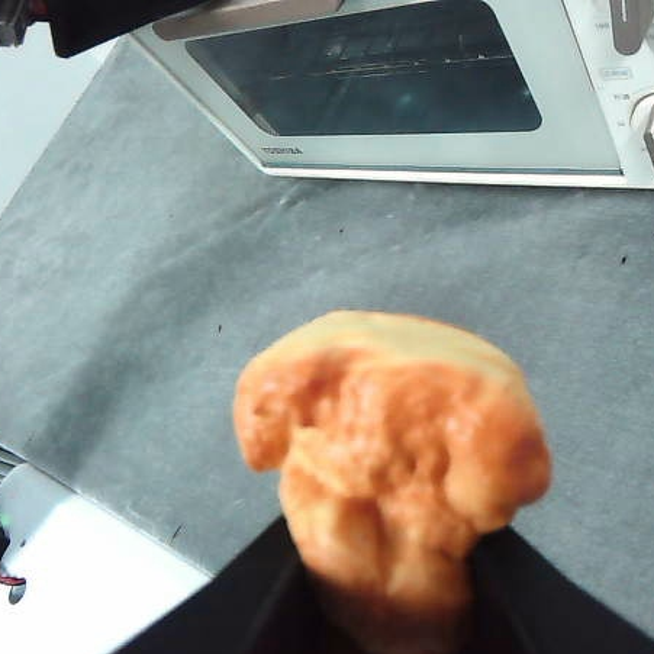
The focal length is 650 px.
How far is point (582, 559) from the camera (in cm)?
31.2
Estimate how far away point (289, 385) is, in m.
0.09
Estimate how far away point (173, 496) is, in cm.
46.3
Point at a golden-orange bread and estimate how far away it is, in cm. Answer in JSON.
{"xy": [396, 421], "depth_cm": 8.4}
